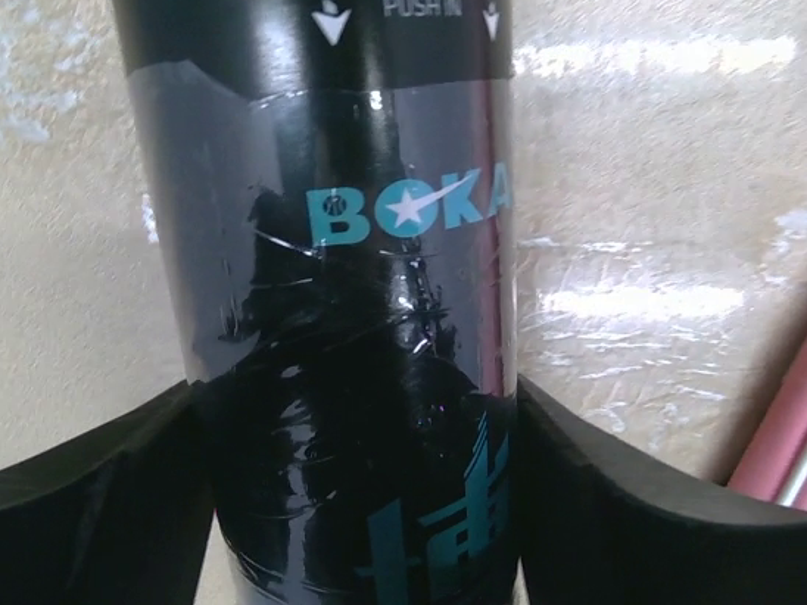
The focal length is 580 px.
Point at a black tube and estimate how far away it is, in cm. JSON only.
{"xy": [318, 71], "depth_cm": 7.4}
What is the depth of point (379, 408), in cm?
8.6
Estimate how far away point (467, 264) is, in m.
0.088
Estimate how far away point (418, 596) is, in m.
0.096
